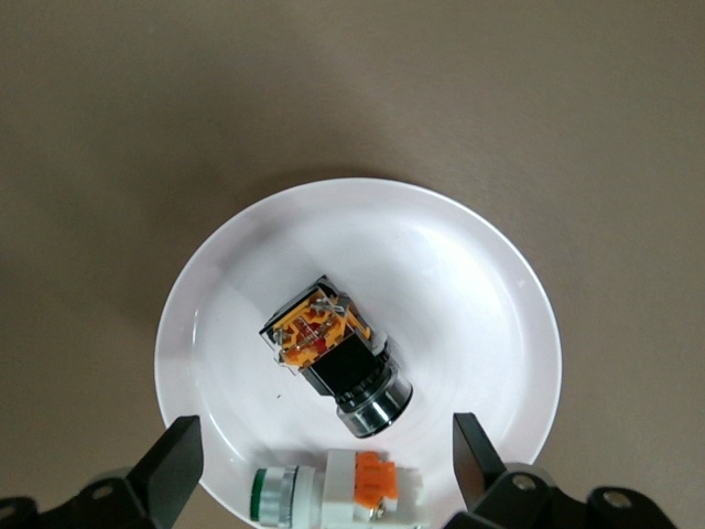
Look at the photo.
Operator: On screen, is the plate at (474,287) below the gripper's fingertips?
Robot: No.
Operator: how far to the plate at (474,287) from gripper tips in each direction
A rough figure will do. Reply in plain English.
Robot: 7 cm right, 5 cm up and 4 cm forward in the hand's frame.
